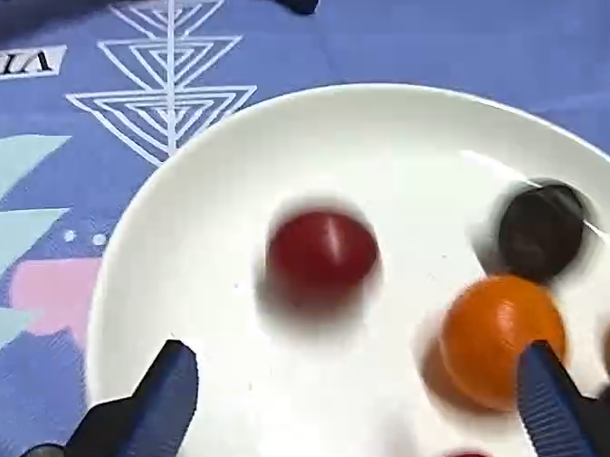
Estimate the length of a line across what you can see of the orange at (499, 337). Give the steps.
Actual span ≈ 4.3 cm
Edge pixels: (454, 384), (546, 290)
Span in the image = √((546 − 454)² + (384 − 290)²) = 132 px
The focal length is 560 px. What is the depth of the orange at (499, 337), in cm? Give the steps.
Distance = focal length × actual span ÷ span in the image = 560 × 4.3 ÷ 132 = 18.2 cm
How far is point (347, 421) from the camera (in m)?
0.18
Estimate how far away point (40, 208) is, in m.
0.22
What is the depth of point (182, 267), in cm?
19.0
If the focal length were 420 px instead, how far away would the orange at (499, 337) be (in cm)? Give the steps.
Distance = focal length × actual span ÷ span in the image = 420 × 4.3 ÷ 132 = 13.7 cm
